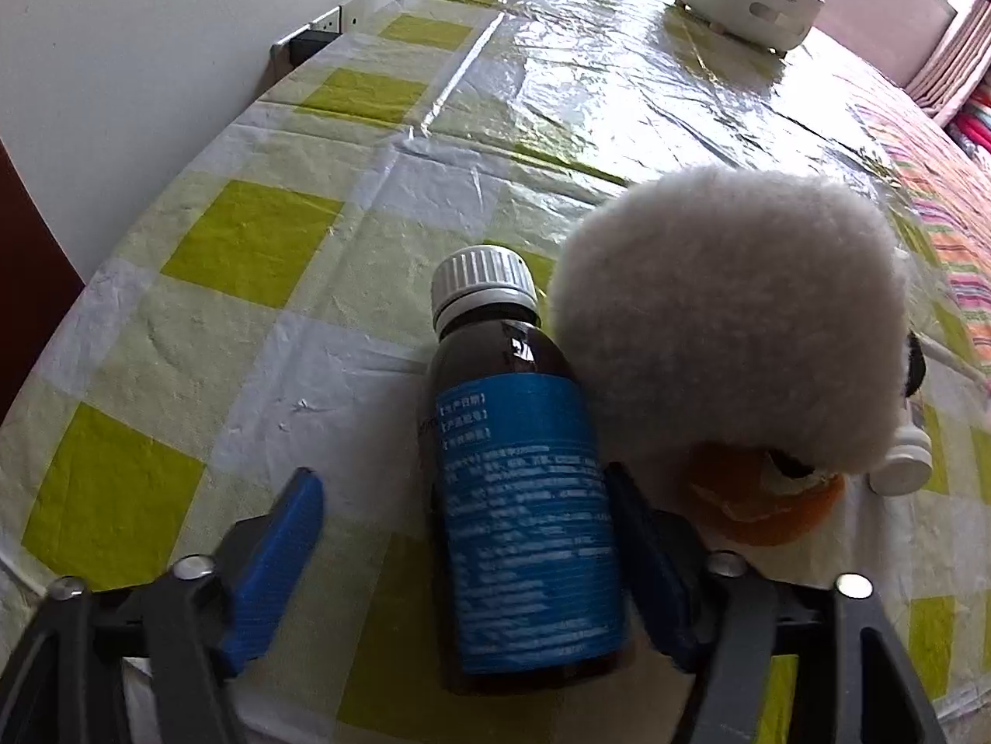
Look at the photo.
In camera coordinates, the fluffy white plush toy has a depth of 8.5 centimeters.
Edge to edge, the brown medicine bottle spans 3.9 centimeters.
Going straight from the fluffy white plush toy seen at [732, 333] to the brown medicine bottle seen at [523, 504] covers 5.4 centimeters.
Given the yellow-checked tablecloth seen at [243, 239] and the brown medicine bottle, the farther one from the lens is the yellow-checked tablecloth.
